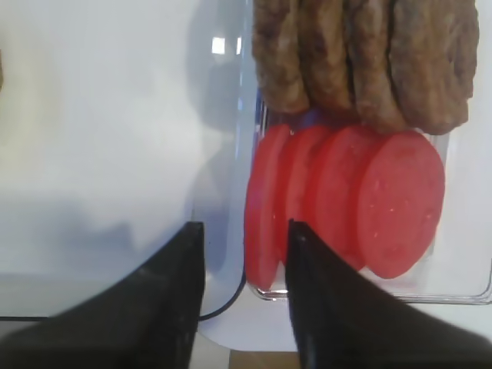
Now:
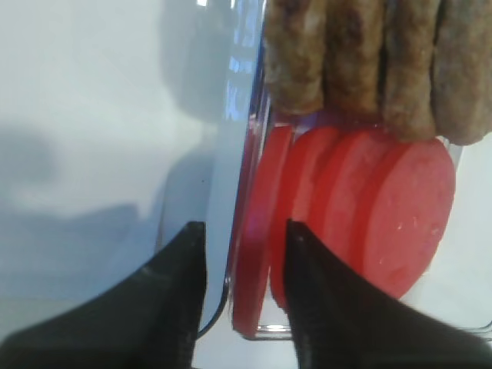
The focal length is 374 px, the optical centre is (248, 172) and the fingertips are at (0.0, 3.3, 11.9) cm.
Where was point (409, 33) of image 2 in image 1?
[362, 44]
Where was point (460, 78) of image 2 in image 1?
[412, 75]
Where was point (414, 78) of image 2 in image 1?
[373, 77]
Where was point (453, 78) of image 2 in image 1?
[406, 76]
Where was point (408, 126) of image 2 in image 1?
[378, 117]
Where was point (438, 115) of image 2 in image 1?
[402, 107]
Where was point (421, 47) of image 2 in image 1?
[373, 53]
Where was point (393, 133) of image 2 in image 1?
[370, 125]
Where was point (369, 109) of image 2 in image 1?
[345, 106]
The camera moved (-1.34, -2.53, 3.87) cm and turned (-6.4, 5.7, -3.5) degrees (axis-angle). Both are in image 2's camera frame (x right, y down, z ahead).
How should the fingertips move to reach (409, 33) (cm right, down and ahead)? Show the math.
In image 1: (362, 44)
Lens distortion: small
Without the rotation = (362, 44) rotated by (6.4, -5.7, 3.5) degrees = (335, 6)
Parallax in x = 335 - 409 = -74 px
Pixels from centre = 335 - 248 = 87 px
Depth = (focal length * move right - pixels from centre * move ahead) / parallax = (374 * (-1.34) - 87 * 3.87) / (-74) = (-501.16 - 336.69) / (-74) = -837.85 / (-74) = 11.3 cm
Right of the camera = (x - centre x) * depth / focal length = (409 - 248) * 11.3 / 374 = 4.9 cm
Down from the camera = (y - centre y) * depth / focal length = (33 - 172) * 11.3 / 374 = -4.2 cm
Offset = (right, down, depth) - fingertips = (4.9, -4.2, 11.3) - (0.0, 3.3, 11.9) = (4.9, -7.5, -0.6) cm
Between the fingers? no
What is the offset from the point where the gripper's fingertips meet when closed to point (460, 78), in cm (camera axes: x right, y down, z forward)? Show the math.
In image 1: (412, 75)
Lens distortion: small
Without the rotation = (412, 75) rotated by (6.4, -5.7, 3.5) degrees = (381, 43)
Parallax in x = 381 - 460 = -79 px
Pixels from centre = 381 - 248 = 133 px
Depth = (focal length * move right - pixels from centre * move ahead) / parallax = (374 * (-1.34) - 133 * 3.87) / (-79) = (-501.16 - 514.71) / (-79) = -1015.87 / (-79) = 12.9 cm
Right of the camera = (x - centre x) * depth / focal length = (460 - 248) * 12.9 / 374 = 7.3 cm
Down from the camera = (y - centre y) * depth / focal length = (78 - 172) * 12.9 / 374 = -3.2 cm
Offset = (right, down, depth) - fingertips = (7.3, -3.2, 12.9) - (0.0, 3.3, 11.9) = (7.3, -6.5, 1.0) cm
Between the fingers? no
